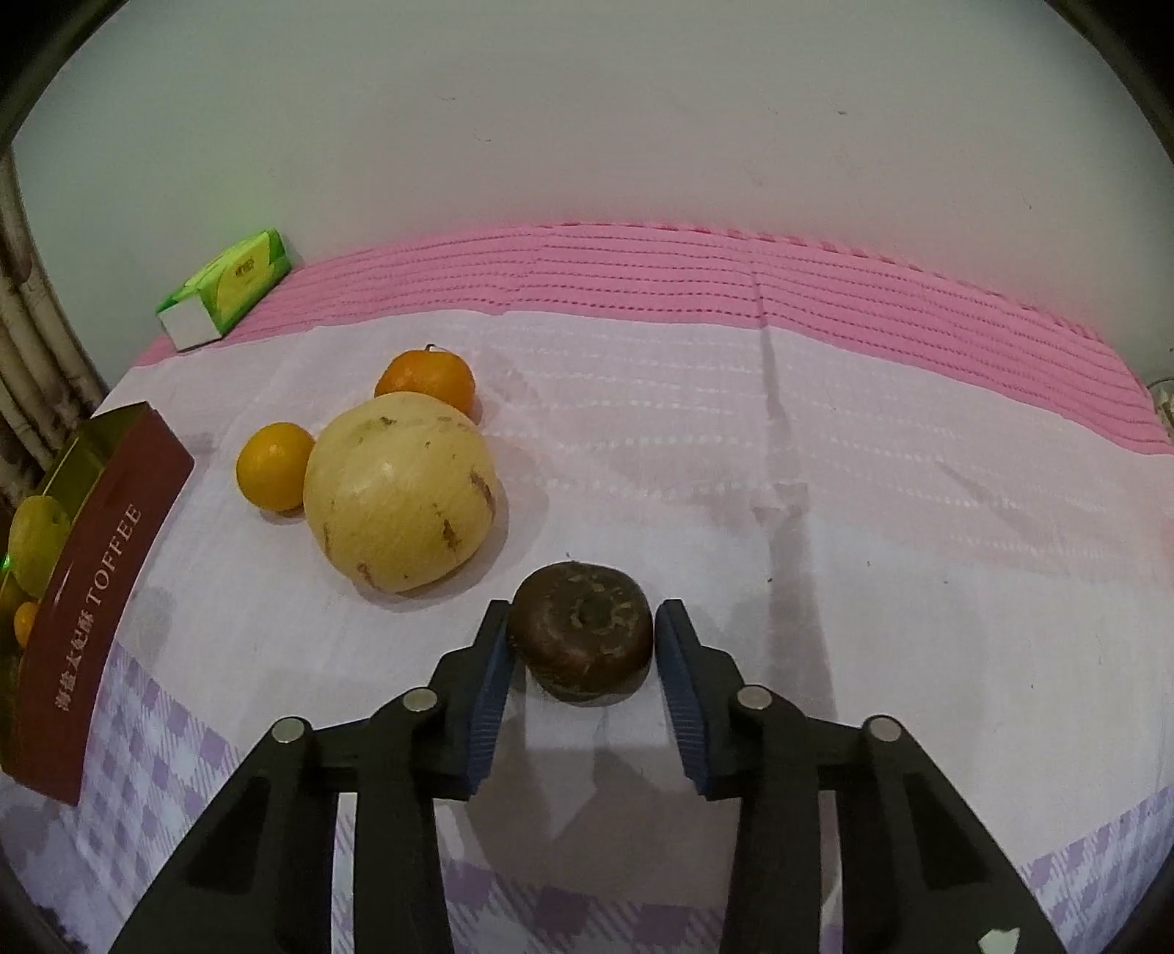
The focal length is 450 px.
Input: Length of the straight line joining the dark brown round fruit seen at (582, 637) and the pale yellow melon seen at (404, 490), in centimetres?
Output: Roughly 5.8 centimetres.
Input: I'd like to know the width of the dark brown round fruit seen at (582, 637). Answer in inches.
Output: Roughly 1.4 inches.
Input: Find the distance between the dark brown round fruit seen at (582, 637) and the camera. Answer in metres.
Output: Roughly 0.100 metres.
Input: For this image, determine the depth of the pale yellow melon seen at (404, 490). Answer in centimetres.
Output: Roughly 11.1 centimetres.
